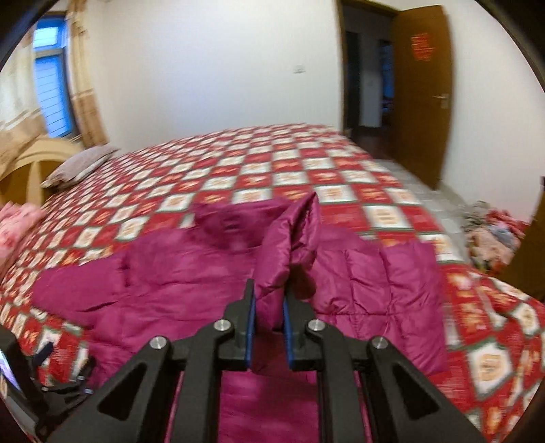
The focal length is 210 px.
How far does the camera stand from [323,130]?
3.235 feet

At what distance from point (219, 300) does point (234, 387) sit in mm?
118

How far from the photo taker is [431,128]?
55.88 inches

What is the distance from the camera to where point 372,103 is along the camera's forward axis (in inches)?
119.02

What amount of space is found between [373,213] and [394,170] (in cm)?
216.8

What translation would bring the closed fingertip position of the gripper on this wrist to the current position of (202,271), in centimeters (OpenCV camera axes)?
(-9.9, 2.3, 17.5)

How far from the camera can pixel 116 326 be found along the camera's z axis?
0.692 feet

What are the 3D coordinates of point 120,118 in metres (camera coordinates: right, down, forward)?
(-1.604, -1.250, 1.620)

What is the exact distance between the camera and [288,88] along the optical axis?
1713mm

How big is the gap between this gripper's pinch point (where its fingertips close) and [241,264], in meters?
0.18

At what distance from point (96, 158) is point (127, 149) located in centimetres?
95.7

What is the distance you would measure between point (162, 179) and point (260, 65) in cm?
170.5

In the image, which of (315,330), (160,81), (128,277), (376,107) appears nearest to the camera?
(315,330)

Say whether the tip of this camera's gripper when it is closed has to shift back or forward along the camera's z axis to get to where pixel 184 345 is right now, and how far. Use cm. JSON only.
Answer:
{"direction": "back", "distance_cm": 6.1}

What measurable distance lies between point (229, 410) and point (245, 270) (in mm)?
193

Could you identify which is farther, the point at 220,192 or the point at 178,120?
the point at 178,120

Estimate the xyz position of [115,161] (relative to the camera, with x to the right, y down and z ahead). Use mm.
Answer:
(-1056, -495, 1117)

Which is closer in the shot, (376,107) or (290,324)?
(290,324)

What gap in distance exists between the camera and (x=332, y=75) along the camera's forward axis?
161.7 cm

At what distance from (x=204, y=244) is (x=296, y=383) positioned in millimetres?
263

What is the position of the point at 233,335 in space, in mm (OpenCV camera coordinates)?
(-13, 40, 73)

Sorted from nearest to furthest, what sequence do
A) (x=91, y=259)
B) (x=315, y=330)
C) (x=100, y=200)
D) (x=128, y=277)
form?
(x=315, y=330) < (x=128, y=277) < (x=91, y=259) < (x=100, y=200)

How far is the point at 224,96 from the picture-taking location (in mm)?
1716

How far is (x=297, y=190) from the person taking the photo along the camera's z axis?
490 mm

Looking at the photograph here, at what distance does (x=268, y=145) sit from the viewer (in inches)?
31.94

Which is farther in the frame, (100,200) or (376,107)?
(376,107)

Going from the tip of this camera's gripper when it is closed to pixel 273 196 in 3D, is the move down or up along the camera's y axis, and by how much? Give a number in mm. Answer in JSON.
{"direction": "up", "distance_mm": 119}
